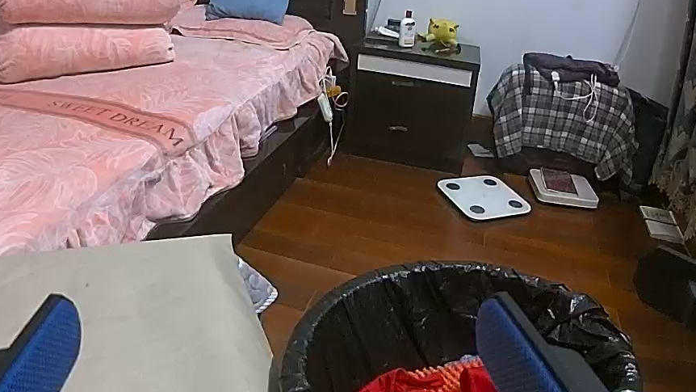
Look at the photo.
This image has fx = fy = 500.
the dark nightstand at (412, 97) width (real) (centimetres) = 50
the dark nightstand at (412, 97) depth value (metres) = 1.88
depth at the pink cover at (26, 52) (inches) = 53
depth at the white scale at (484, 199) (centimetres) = 173
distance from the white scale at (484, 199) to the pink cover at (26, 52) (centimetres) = 164
